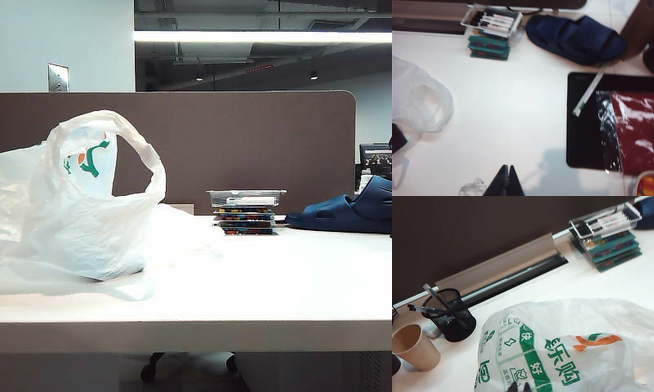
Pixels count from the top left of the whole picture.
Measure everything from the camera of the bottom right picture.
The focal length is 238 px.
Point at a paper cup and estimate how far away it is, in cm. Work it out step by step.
Position in the image: (415, 348)
Edges: (398, 329), (428, 370)
Size in pixels = sqrt((428 - 398)^2 + (370 - 329)^2) = 51 px
True size: about 11.1 cm
Depth = focal length * true size / size in pixels = 238 * 11.1 / 51 = 51.8 cm
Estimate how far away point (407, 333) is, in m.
0.520
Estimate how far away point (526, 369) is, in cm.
33.2
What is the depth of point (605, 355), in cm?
30.7
